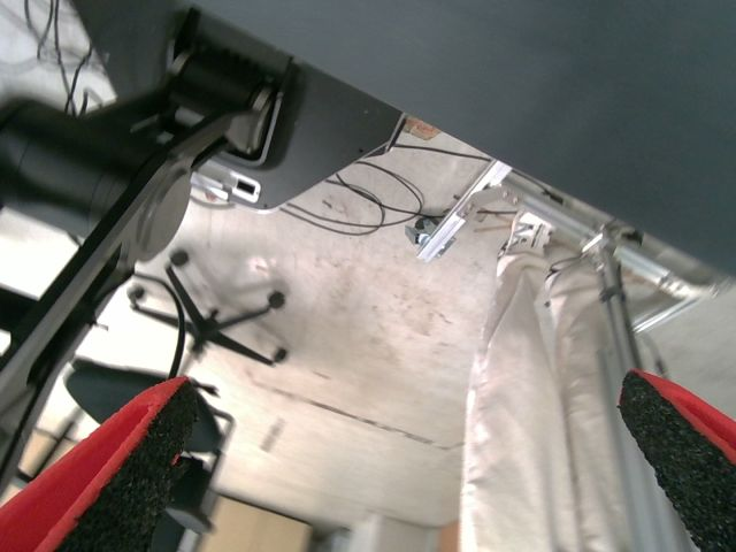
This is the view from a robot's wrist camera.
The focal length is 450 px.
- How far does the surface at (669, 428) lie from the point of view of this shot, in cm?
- approx. 8.1 centimeters
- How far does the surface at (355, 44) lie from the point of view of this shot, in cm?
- approx. 16.2 centimeters
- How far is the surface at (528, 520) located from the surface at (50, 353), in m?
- approx. 0.804 meters
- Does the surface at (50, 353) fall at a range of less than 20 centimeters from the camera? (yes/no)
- no
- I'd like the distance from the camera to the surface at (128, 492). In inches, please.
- approx. 2.7 inches
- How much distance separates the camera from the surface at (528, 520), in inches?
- approx. 31.8 inches
